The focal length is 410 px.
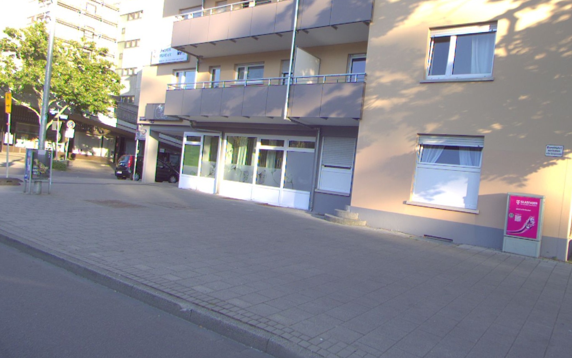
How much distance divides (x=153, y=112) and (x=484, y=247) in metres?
16.7

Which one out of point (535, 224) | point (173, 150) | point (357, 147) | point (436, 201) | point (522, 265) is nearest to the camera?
point (522, 265)

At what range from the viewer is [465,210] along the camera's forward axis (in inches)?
387

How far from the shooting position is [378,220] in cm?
1142

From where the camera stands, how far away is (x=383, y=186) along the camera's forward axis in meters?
11.4

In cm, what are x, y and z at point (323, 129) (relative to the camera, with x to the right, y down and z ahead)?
(135, -166, 1455)

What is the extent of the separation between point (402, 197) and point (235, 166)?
854 centimetres

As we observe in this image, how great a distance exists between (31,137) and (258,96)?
152ft

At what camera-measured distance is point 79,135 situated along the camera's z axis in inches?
1958

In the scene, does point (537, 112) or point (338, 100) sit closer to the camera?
point (537, 112)

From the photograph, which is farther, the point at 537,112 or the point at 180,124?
the point at 180,124

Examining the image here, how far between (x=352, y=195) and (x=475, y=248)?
4.95m

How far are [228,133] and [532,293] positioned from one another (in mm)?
14108

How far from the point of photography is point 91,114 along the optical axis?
33.0 metres

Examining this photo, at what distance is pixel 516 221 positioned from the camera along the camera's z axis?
8.81 metres

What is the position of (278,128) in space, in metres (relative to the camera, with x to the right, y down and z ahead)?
(-0.26, -1.87, 15.95)

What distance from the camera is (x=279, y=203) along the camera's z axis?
16.0m

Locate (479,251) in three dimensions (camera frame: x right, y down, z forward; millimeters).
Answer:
(4435, 1595, 8977)

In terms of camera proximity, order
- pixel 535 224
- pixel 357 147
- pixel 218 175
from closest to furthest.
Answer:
pixel 535 224
pixel 357 147
pixel 218 175

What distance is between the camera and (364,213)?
1174 cm

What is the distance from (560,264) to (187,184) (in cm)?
1549

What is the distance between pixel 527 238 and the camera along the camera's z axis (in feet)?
28.4

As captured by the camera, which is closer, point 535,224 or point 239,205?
point 535,224
